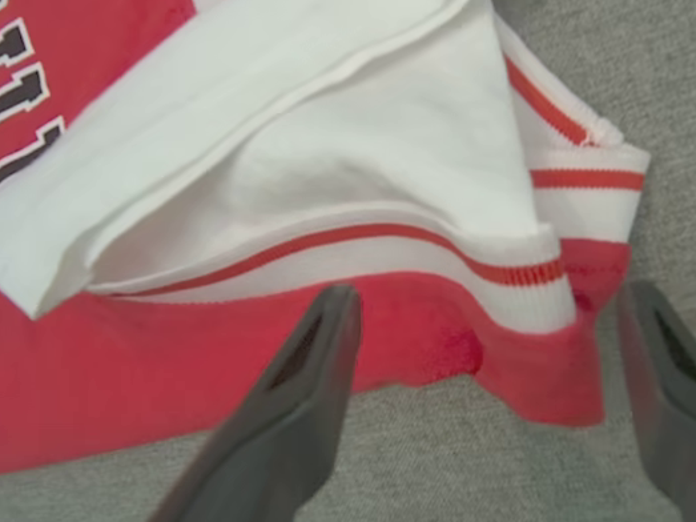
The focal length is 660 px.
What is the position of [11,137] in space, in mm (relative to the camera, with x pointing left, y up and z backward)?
(101, 38, -217)

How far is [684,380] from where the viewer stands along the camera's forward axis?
7.9 centimetres

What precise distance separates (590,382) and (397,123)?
6.0 cm

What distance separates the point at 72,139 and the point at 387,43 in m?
0.08

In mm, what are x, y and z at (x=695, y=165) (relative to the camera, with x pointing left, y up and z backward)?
(-68, 19, -120)

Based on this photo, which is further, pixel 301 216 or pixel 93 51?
pixel 93 51

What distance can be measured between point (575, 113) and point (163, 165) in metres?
0.09

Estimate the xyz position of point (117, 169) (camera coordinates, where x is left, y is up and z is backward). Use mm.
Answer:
(47, 19, -147)

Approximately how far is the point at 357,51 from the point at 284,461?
3.19 inches

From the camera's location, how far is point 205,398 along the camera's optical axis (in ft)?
0.60

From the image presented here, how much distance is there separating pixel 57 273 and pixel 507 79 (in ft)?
0.34

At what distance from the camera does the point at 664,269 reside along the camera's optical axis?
12.4cm

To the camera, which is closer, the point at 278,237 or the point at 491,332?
the point at 491,332

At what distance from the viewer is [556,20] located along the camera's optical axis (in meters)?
0.13

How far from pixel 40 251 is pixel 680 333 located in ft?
0.43

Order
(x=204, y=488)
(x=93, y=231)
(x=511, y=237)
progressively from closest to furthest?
(x=204, y=488) → (x=511, y=237) → (x=93, y=231)

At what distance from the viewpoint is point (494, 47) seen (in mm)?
122

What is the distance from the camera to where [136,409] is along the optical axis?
0.648 feet

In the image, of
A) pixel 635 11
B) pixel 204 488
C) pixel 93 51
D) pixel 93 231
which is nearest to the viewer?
pixel 204 488

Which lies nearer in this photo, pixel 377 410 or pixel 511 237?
pixel 511 237

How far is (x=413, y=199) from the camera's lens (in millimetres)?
115

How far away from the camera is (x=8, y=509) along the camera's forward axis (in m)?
0.24

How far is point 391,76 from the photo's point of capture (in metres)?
0.13
